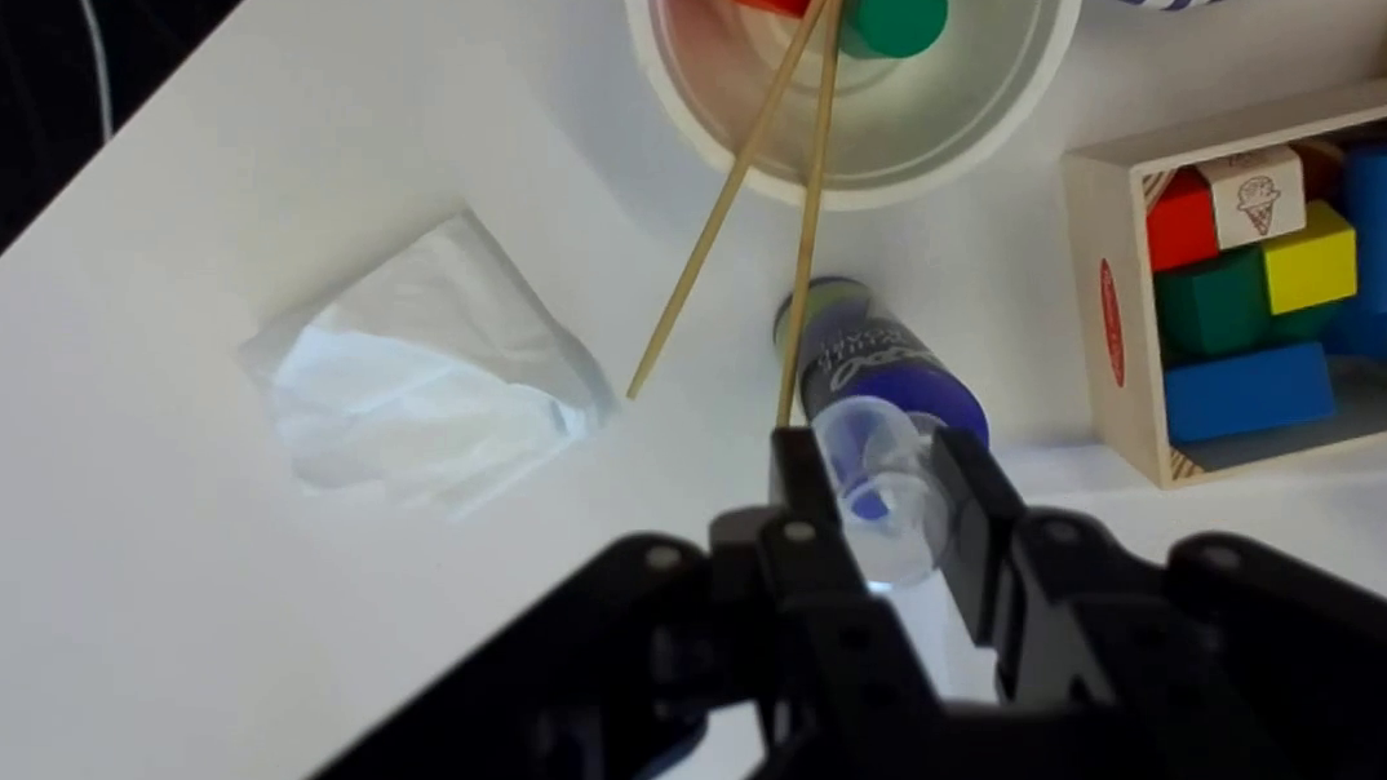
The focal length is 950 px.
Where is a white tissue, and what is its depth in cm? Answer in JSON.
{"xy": [430, 382], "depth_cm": 39.6}
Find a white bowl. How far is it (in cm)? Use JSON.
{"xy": [930, 109], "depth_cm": 36.7}
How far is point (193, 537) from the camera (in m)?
0.434
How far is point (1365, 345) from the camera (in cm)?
40.0
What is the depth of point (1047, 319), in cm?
41.8
